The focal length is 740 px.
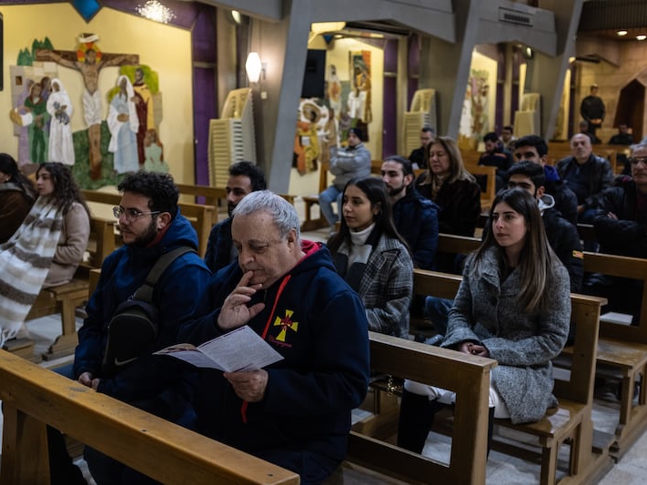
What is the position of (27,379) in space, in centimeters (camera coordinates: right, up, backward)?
(-85, -40, -214)

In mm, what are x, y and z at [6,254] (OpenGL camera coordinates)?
(-2127, -80, -5000)

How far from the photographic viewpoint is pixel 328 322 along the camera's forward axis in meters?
2.22

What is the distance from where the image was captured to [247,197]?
7.78ft

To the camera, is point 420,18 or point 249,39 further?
point 420,18

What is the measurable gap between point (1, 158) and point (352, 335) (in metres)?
4.08

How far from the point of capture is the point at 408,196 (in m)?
4.57

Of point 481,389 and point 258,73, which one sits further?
point 258,73

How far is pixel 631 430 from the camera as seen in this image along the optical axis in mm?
3810

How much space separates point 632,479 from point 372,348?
5.57 feet

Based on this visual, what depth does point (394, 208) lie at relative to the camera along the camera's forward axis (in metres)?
4.59

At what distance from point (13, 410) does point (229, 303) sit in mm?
723

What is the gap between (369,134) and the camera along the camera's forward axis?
47.9 ft

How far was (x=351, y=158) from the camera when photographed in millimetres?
8987

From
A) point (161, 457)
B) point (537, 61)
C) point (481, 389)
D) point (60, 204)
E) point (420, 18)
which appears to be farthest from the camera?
point (537, 61)

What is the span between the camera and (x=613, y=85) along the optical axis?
825 inches

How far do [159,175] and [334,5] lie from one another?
8095 mm

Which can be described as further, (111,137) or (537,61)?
(537,61)

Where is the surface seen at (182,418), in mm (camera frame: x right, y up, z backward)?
(-531, -661, -2791)

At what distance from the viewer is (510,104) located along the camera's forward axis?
62.2 feet

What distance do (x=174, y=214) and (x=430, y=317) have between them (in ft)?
5.00

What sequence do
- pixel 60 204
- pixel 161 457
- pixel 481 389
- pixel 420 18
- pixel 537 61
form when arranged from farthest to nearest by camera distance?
pixel 537 61, pixel 420 18, pixel 60 204, pixel 481 389, pixel 161 457

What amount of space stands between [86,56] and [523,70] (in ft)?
41.3
